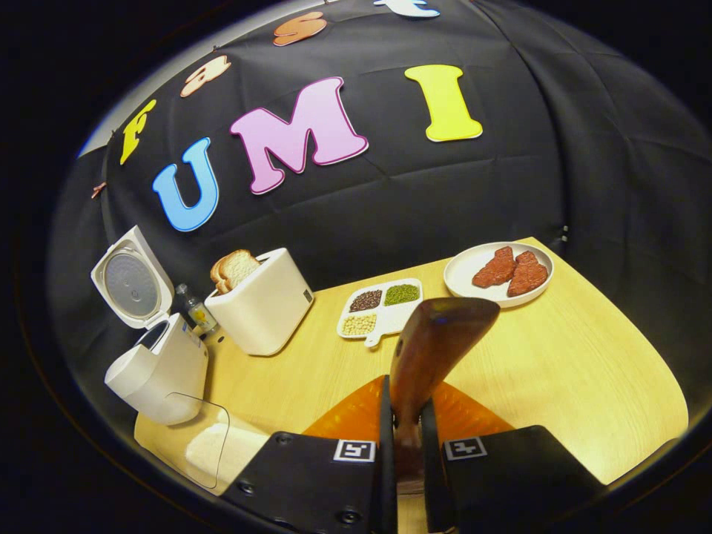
[request] Which is the far one, pixel [535, 130] or the table at [578, 355]?
[reply] pixel [535, 130]
[request] Tell me how far into the scene pixel [408, 314] sits, measured from the camera. Use m.
[reply] 0.366
[request] At what distance from the camera does pixel [414, 301] appear in m?
[reply] 0.390
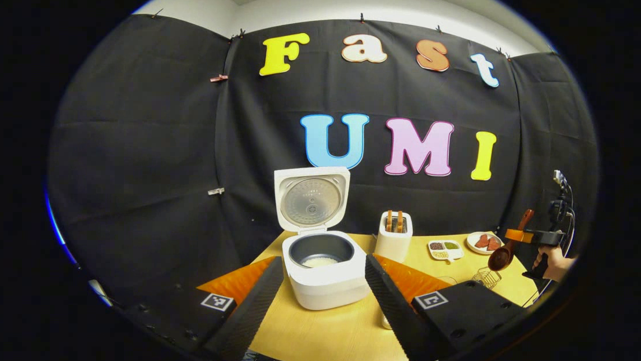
[request] Which is the far one, pixel [362, 77] or pixel [403, 259]?
[reply] pixel [362, 77]
[request] Tell me how far into the scene pixel [335, 38] sits, measured from the camera. Use m.
[reply] 0.706
[request] At what distance from the camera does pixel [322, 245] appear in m?
[reply] 0.612
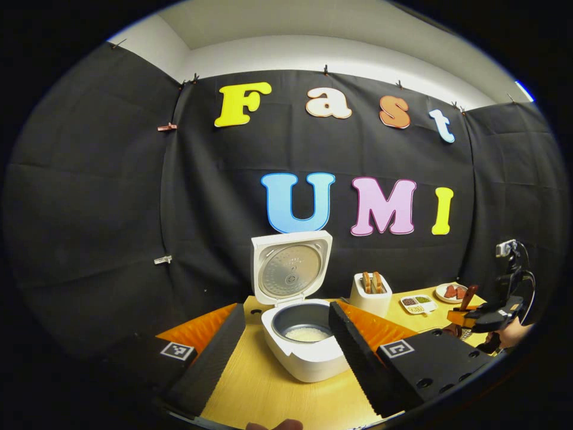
[request] Which is the far one, the white rice cooker at [307, 352] or pixel [410, 220]?
[reply] pixel [410, 220]
[request] Tell me how far into the scene pixel [283, 225] sits, measured from the camera. Use m.
[reply] 0.848
[request] At what distance from the camera does pixel [310, 271] appear in m?
[reply] 0.557
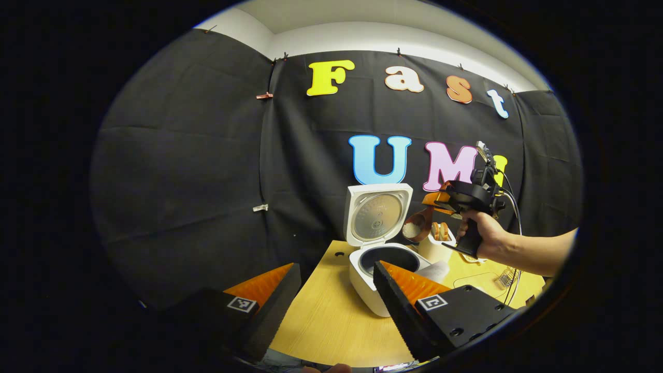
[request] Which is the far one, the open rice cooker at [373, 243] or pixel [404, 302]?
[reply] open rice cooker at [373, 243]
[request] Tell me how far into the scene pixel [353, 170] sits, measured from the camera. Use m.
[reply] 0.856
[request] At what distance from the camera does pixel [402, 205] appear in m?
[reply] 0.543
